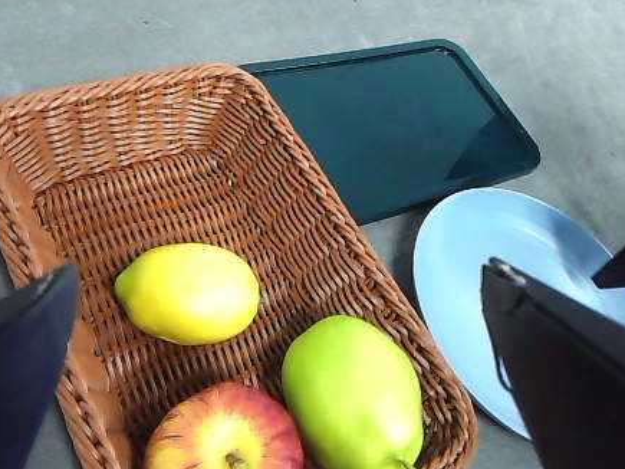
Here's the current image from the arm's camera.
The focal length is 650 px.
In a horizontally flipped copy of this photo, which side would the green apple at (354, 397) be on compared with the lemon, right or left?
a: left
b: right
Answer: a: left
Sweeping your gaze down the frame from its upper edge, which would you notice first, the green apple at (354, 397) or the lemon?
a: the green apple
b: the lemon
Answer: b: the lemon
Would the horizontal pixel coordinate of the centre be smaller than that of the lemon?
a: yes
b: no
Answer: b: no
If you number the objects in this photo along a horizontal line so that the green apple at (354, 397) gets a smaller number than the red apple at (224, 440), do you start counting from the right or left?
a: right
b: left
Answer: a: right
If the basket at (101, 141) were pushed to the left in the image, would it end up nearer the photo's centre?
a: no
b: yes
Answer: a: no
